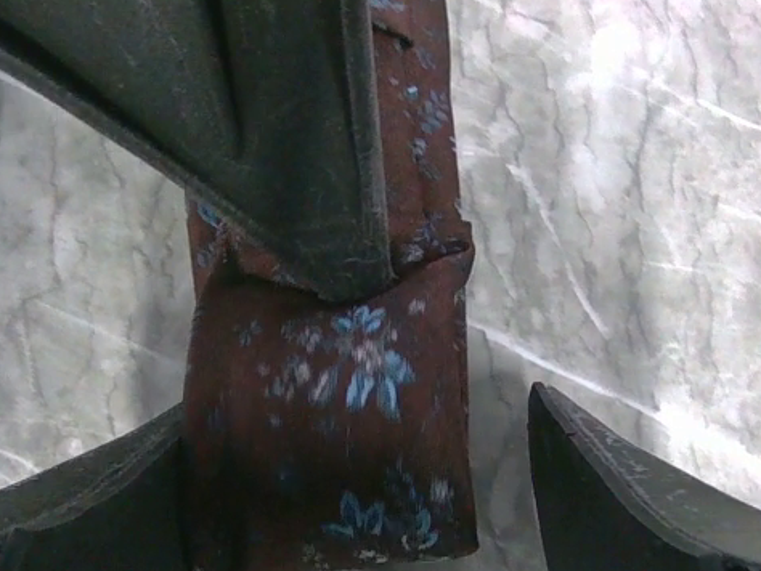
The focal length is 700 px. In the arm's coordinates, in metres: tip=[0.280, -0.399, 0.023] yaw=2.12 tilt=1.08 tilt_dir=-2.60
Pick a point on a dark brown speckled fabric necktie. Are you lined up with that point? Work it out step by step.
Dark brown speckled fabric necktie: pixel (328, 472)
Where the gripper would land if it went straight down: (385, 398)
Error right in the picture ≈ -0.008 m
Error up in the picture ≈ -0.015 m
Picture right, in the arm's axes = (cos(yaw), sin(yaw)) = (cos(2.12), sin(2.12)) = (-0.522, 0.853)
Picture up, in the arm's axes = (-sin(yaw), cos(yaw)) = (-0.853, -0.522)
Move = error right * picture right + error up * picture up = -0.008 * (-0.522, 0.853) + (-0.015) * (-0.853, -0.522) = (0.017, 0.001) m
New position = tip + move = (0.280, -0.399) + (0.017, 0.001) = (0.297, -0.398) m
Distance to move = sqrt(0.017^2 + 0.001^2) = 0.017 m
Lined up (within 0.02 m)? 0.017 < 0.02, so yes
